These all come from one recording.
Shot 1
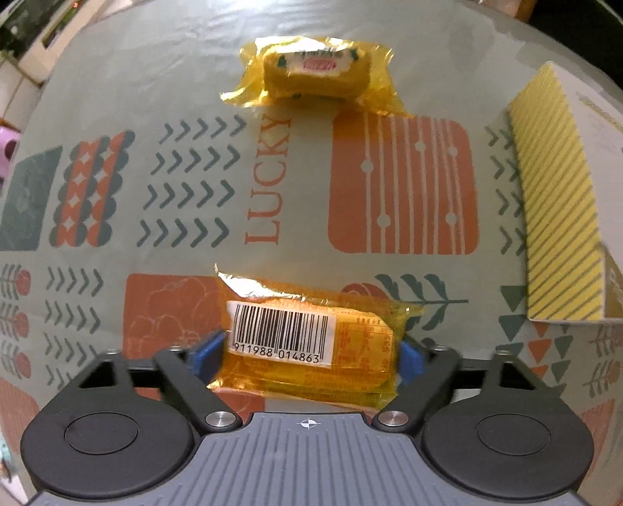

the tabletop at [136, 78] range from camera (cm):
20.9
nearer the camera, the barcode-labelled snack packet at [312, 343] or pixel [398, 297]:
barcode-labelled snack packet at [312, 343]
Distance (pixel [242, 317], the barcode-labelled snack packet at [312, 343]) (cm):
3.3
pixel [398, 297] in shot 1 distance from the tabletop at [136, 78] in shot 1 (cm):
30.8
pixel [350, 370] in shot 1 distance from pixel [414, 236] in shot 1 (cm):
10.9
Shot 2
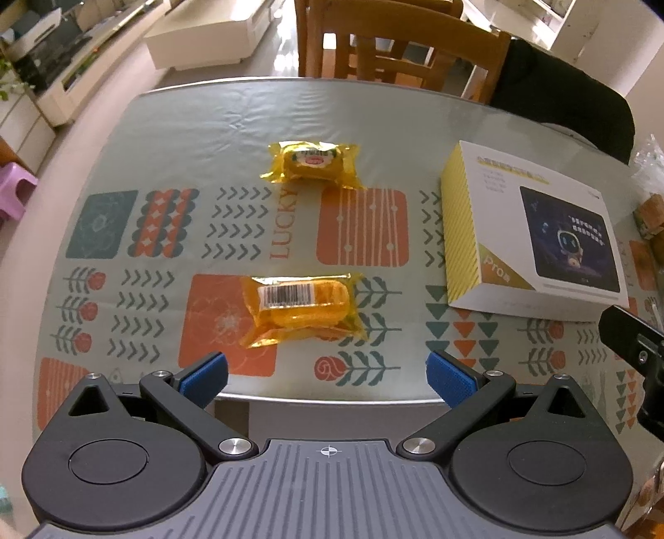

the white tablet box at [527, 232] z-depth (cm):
27.7
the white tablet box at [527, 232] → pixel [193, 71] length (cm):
198.2
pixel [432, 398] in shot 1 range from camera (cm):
6.5
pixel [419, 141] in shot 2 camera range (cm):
40.7
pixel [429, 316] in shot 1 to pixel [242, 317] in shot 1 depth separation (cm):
5.9
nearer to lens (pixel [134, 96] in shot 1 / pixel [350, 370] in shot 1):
pixel [350, 370] in shot 1
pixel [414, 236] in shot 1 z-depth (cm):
19.1
